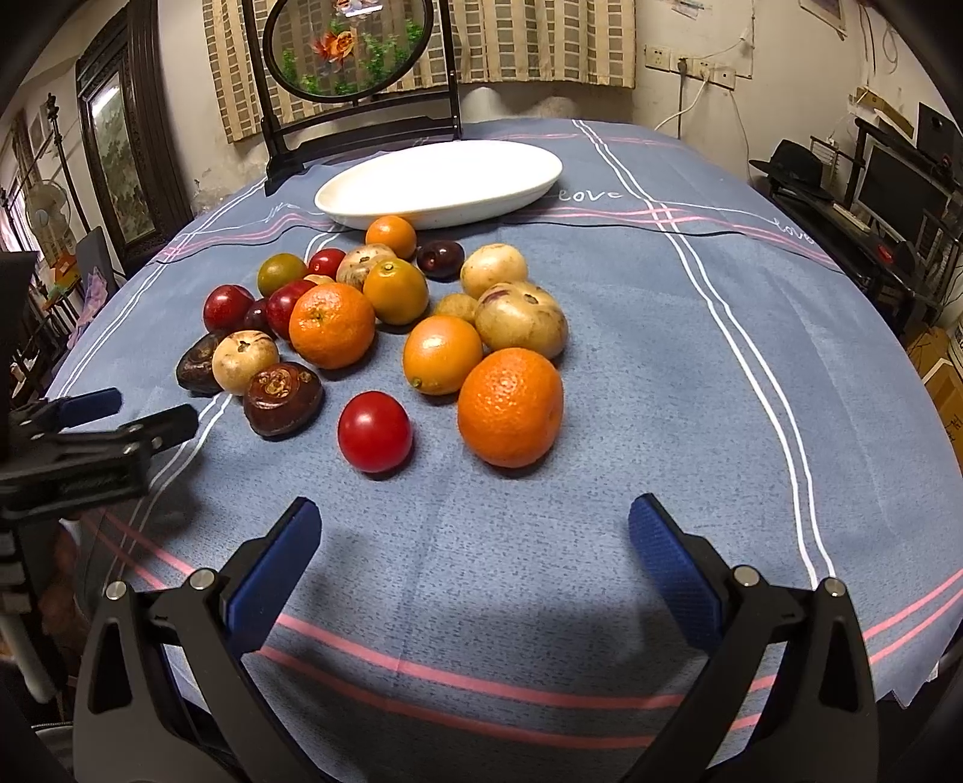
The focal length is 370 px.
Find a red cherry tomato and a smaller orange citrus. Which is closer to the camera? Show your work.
Red cherry tomato: pixel (376, 436), depth ≈ 13.5 cm
Smaller orange citrus: pixel (443, 349), depth ≈ 15.7 cm
Depths: 13.5 < 15.7
Closer to the camera: red cherry tomato
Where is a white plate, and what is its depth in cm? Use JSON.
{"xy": [449, 183], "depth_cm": 36.4}
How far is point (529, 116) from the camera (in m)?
0.963
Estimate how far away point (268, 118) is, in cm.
45.2
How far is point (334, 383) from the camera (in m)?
0.187
